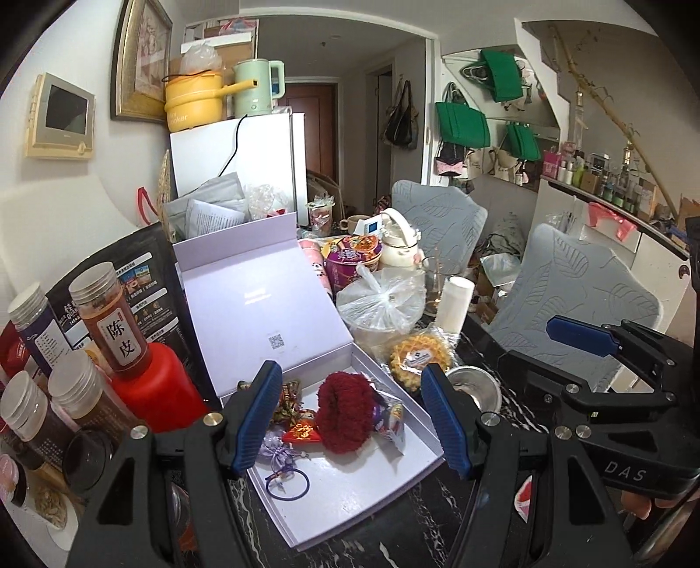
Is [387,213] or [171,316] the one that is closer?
[171,316]

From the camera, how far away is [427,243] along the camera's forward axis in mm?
810

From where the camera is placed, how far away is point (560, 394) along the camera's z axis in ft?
0.28

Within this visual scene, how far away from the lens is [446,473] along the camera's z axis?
27.9cm

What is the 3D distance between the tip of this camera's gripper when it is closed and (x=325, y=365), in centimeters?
28.4

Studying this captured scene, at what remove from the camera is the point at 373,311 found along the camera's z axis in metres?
0.42

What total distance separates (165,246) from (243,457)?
34.3 centimetres

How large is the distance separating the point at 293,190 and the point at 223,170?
28.7 centimetres

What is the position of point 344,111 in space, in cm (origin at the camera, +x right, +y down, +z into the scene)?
(-4.9, -251.3, 303.5)

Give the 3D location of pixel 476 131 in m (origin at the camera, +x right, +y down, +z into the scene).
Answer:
(0.922, -1.186, 1.509)

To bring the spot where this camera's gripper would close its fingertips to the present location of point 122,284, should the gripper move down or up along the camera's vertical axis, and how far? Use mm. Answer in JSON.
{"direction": "up", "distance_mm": 49}

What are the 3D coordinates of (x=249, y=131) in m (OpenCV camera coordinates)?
(-0.352, -0.586, 0.780)

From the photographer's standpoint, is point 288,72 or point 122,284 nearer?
point 122,284

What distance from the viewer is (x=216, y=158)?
2.567ft

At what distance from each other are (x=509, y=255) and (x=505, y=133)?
1.21 m

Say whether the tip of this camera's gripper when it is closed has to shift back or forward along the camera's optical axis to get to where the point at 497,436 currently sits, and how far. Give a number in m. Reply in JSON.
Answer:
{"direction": "back", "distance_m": 0.068}

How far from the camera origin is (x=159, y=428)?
226mm

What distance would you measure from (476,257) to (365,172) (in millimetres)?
1818

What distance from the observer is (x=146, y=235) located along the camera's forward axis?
0.912ft

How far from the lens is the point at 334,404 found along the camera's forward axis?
1.006 feet

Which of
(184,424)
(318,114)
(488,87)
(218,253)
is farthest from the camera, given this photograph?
(318,114)

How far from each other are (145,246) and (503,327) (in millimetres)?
819

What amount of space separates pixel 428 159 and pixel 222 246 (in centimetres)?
182.3

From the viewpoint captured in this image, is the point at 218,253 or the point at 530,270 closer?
the point at 218,253

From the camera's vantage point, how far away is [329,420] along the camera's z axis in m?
0.30

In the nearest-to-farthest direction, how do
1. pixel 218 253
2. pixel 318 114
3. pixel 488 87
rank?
pixel 218 253 → pixel 488 87 → pixel 318 114

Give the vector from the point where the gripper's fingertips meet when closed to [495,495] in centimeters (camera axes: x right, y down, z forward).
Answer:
(3.5, 1.2, -8.7)
